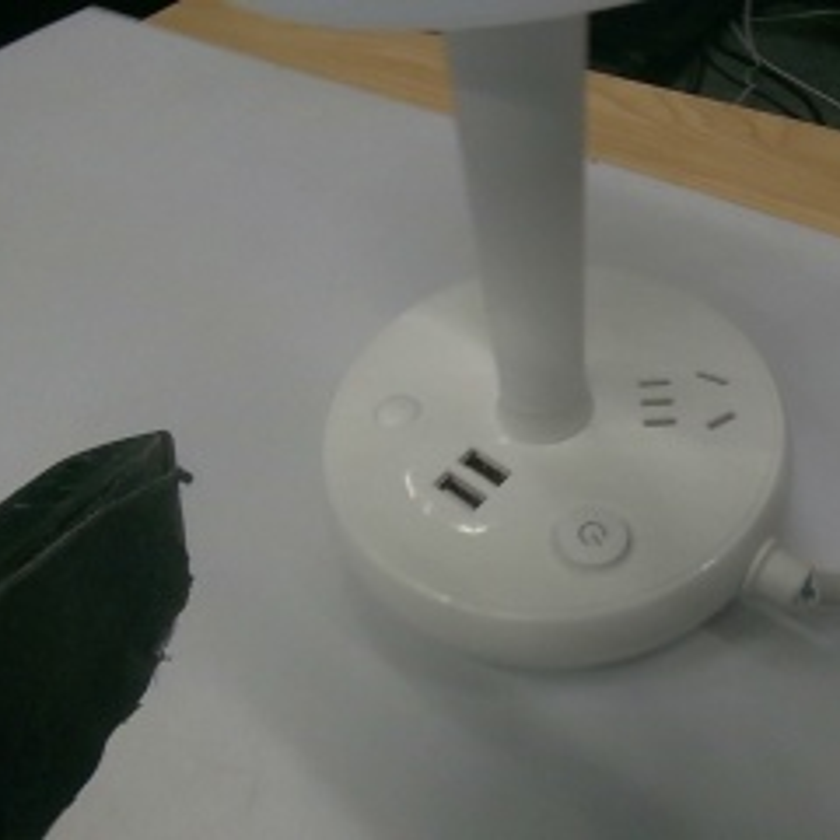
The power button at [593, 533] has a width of 1.6 centimeters.
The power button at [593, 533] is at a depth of 16.6 centimeters.
